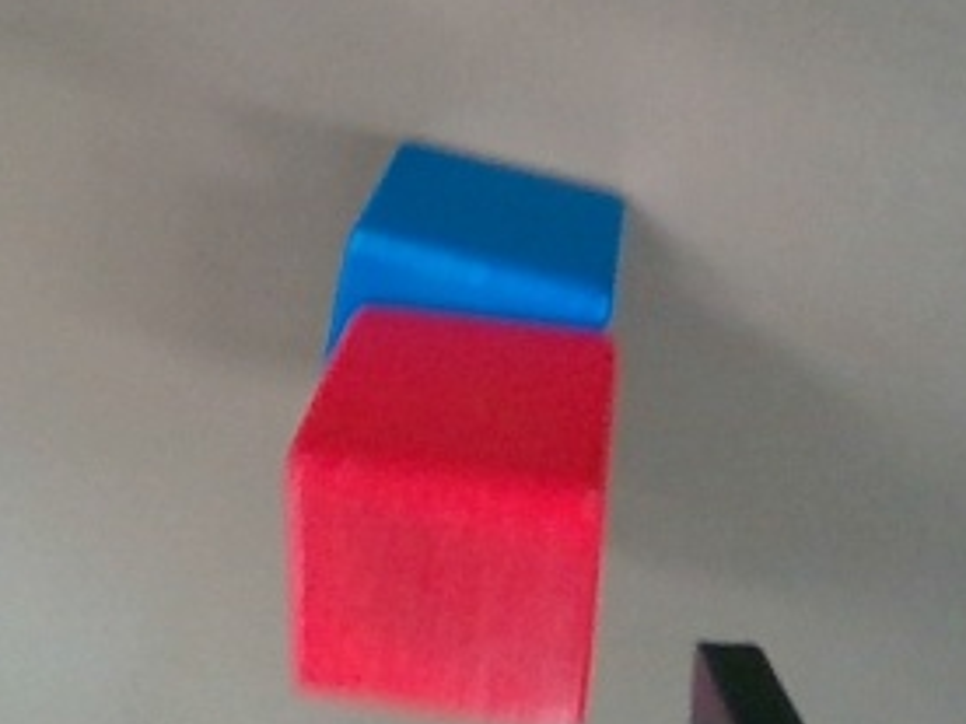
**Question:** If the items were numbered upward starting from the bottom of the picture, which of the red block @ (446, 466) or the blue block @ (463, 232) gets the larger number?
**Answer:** the blue block

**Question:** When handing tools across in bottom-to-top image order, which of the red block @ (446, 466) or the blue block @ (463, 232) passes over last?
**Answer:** the blue block

